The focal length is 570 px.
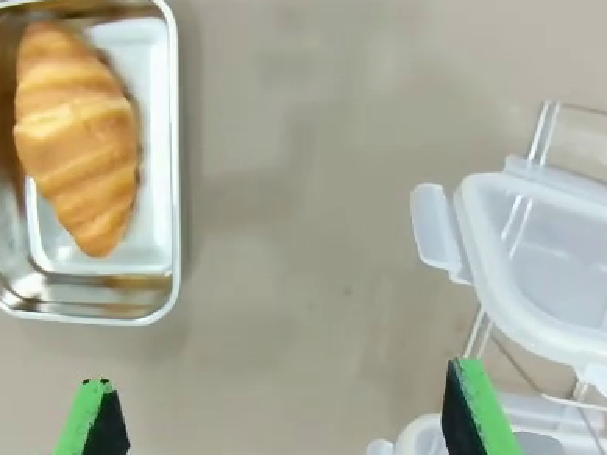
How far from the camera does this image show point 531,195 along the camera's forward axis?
1.083 feet

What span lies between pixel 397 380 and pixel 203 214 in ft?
0.551

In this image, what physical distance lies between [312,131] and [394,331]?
13.7cm

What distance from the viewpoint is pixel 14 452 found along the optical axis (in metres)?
0.388

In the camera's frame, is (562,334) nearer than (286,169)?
Yes

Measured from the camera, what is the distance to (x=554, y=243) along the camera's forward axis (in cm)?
34.6

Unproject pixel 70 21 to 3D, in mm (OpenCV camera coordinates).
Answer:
(-147, -133, 324)

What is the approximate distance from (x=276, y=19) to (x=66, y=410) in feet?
1.013

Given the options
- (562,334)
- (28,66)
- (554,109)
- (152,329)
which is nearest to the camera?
(562,334)

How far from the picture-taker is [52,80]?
294mm

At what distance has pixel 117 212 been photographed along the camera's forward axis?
1.072ft

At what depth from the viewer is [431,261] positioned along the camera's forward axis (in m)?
0.224

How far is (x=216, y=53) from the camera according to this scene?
32.9 cm

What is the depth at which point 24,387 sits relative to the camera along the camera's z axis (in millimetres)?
376

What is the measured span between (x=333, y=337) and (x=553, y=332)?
18.6cm

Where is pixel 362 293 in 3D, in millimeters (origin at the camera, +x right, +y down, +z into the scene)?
(38, 42, 355)

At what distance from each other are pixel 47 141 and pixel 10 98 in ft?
0.235

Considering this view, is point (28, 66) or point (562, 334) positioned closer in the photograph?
point (562, 334)

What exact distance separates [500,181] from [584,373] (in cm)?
15.2

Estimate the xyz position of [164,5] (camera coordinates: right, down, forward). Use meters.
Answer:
(-0.081, -0.131, 0.309)

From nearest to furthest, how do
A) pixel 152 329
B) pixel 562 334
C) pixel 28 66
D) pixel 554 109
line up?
pixel 562 334
pixel 28 66
pixel 554 109
pixel 152 329

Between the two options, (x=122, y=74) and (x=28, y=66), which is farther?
(x=122, y=74)

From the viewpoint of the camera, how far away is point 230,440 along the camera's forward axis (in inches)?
14.88
